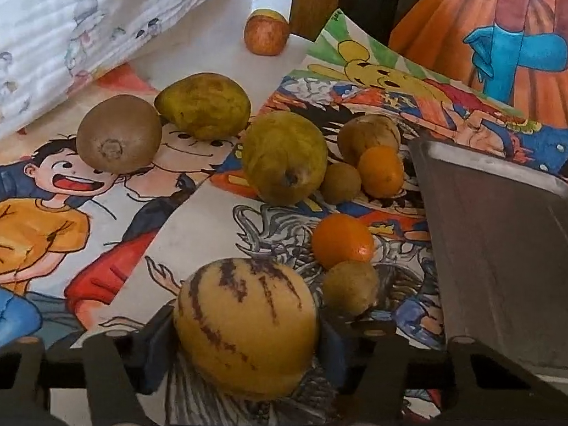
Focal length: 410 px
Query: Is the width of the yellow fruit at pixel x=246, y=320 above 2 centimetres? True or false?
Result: true
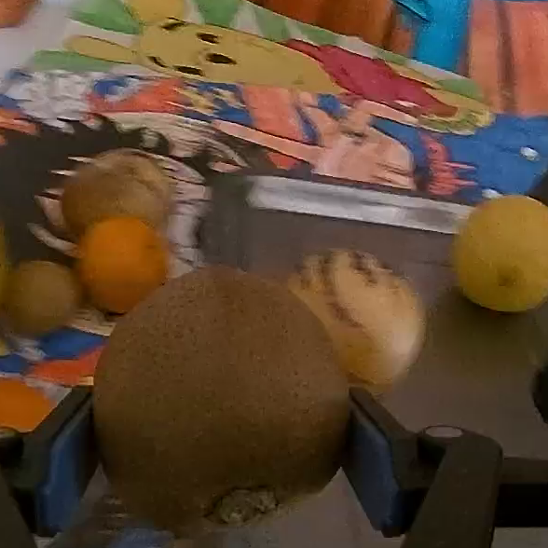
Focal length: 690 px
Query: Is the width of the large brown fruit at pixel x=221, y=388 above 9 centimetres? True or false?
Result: false
